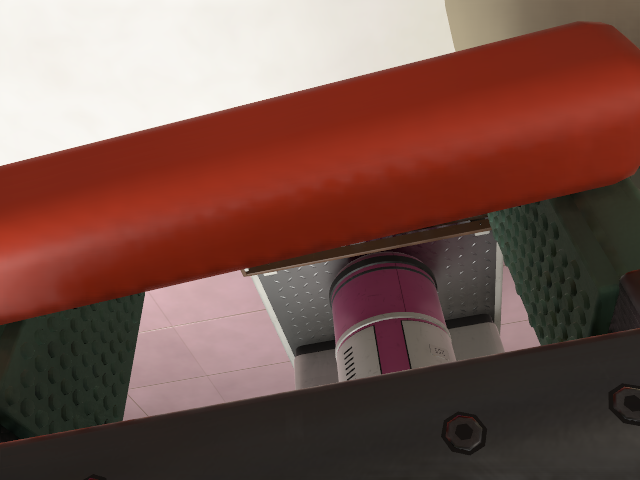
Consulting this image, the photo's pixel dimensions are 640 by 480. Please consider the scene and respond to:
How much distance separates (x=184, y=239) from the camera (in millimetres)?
80

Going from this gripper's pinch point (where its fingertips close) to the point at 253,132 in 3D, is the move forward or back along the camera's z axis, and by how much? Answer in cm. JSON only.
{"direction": "back", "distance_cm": 5.1}

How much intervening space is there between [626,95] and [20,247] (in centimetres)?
8.5

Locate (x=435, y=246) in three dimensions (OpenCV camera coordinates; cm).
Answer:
(23.8, 1.3, 115.3)

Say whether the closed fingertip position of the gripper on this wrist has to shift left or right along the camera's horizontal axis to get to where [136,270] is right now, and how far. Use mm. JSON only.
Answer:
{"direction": "left", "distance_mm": 22}

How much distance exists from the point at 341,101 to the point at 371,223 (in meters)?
0.018

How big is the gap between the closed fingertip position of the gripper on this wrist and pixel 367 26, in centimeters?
22.1

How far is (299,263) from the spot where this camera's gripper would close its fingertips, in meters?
0.947

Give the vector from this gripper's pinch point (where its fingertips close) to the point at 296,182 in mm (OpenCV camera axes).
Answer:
(3, 0, -55)

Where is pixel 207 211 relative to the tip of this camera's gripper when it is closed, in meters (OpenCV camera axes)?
(-0.010, 0.004, -0.053)

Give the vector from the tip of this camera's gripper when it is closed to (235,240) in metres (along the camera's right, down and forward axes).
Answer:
(-0.006, 0.008, -0.049)

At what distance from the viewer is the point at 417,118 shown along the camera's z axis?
0.247 feet

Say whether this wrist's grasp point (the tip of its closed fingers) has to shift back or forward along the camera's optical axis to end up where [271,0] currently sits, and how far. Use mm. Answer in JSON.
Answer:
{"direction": "forward", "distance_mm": 173}

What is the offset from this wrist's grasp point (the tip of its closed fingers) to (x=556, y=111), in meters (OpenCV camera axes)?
(0.037, -0.009, -0.057)

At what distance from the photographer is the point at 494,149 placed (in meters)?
0.076

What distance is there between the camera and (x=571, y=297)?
8.9 cm

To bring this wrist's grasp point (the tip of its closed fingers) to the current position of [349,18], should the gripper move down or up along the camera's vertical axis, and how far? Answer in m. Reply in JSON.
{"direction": "up", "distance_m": 0.116}

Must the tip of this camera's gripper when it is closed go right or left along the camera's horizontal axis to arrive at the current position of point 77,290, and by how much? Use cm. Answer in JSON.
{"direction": "left", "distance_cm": 3.1}

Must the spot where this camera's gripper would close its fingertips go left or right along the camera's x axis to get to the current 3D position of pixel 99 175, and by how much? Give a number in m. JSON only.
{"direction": "left", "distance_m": 0.026}
